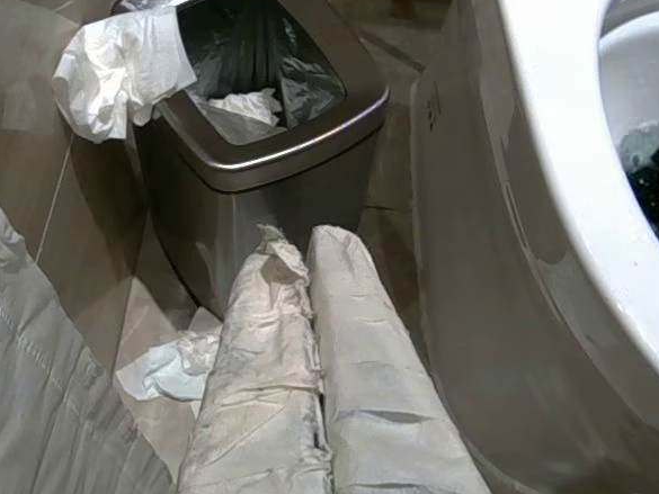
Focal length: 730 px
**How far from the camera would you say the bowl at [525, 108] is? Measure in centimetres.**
approximately 44.5 cm

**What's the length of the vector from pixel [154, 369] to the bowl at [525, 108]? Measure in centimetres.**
approximately 47.8 cm

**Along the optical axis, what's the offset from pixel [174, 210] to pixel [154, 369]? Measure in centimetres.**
approximately 11.0 cm

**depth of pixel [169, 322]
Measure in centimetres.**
approximately 79.4 cm

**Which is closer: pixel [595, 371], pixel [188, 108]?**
pixel [595, 371]

